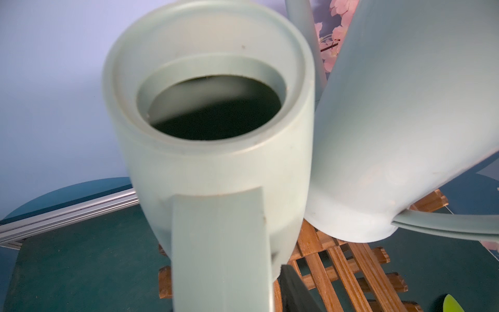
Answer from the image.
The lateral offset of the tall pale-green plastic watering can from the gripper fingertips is 3 inches to the right.
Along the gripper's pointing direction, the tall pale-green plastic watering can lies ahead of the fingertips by 1 inch.
